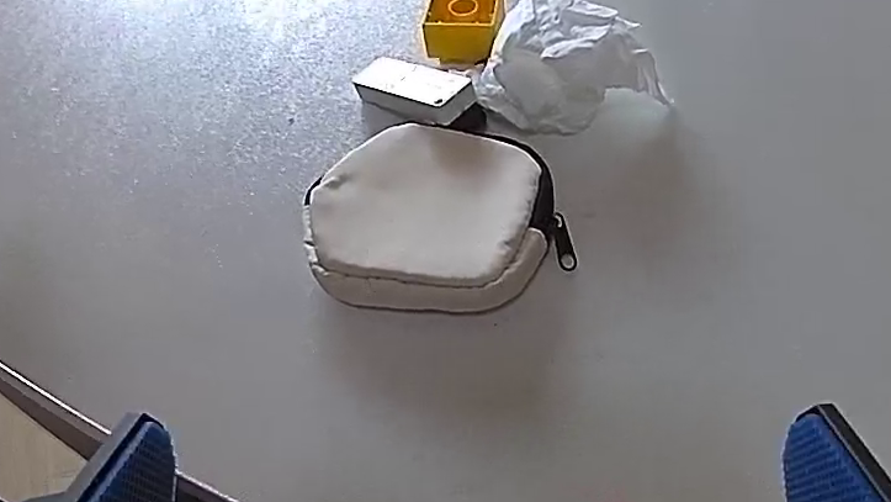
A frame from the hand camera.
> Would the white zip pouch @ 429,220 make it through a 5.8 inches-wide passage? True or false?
True.
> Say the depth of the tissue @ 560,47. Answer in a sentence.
It's about 11.2 inches away.
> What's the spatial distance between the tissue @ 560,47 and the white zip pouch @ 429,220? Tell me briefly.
Best guess: 3.3 inches.
